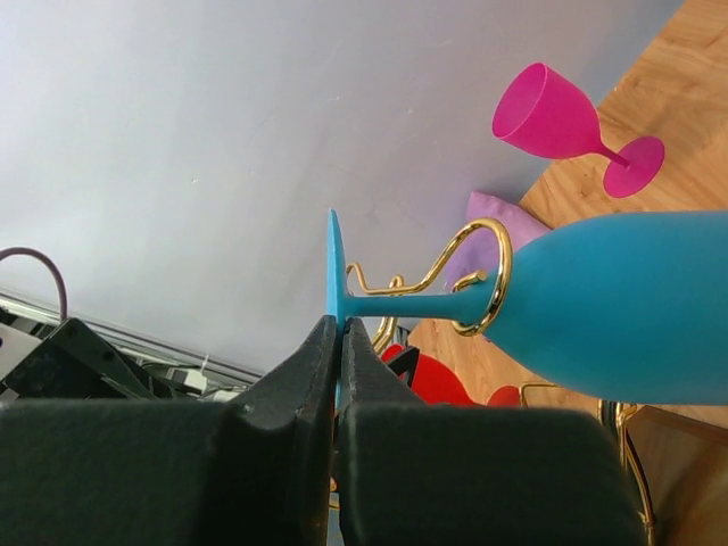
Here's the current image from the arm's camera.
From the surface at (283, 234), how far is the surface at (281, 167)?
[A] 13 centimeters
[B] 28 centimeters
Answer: [A] 13 centimeters
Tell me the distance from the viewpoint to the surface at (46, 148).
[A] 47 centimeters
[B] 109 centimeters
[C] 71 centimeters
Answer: [C] 71 centimeters
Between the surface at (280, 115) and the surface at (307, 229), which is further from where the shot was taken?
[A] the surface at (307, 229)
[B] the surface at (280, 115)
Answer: [A] the surface at (307, 229)
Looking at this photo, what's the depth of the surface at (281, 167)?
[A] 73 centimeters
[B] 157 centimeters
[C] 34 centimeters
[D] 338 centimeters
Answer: [A] 73 centimeters
